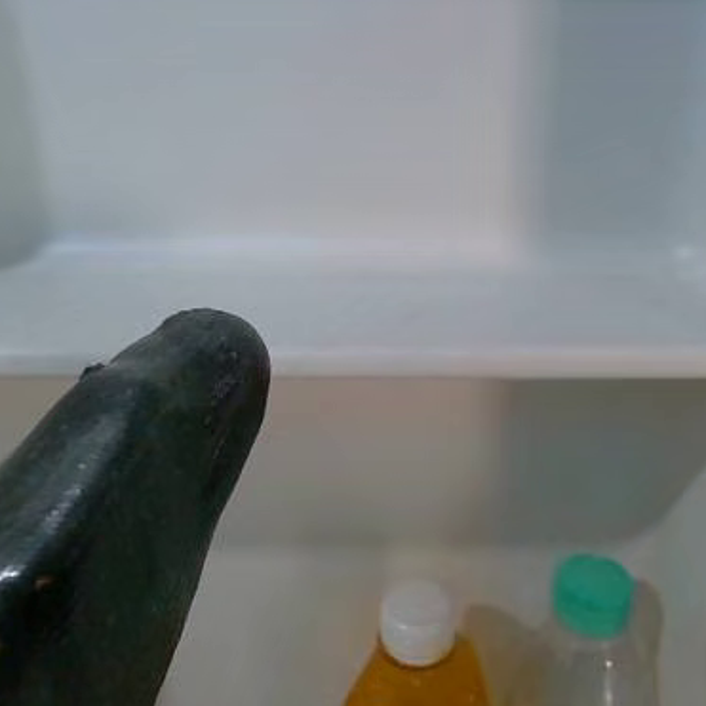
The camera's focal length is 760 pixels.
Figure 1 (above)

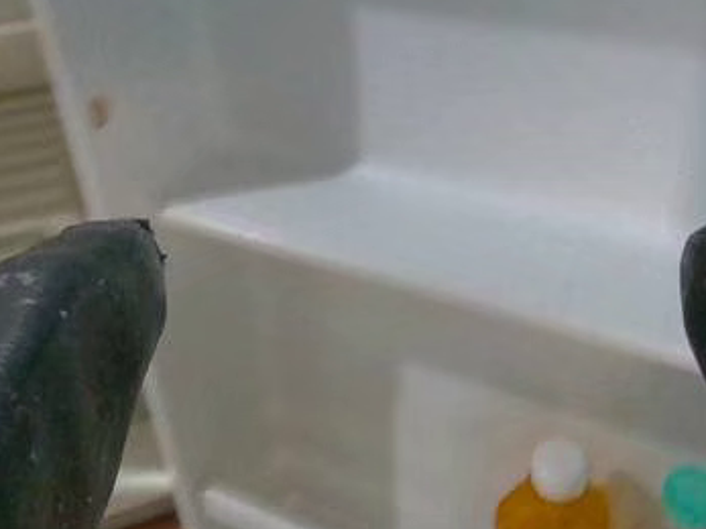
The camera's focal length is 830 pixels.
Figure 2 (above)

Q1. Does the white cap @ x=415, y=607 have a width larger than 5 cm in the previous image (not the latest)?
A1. nope

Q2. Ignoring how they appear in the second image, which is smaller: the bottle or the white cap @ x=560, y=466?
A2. the white cap

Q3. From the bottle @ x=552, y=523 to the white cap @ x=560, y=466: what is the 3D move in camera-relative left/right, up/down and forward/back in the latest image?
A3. right by 0.3 cm, then up by 3.6 cm, then back by 0.7 cm

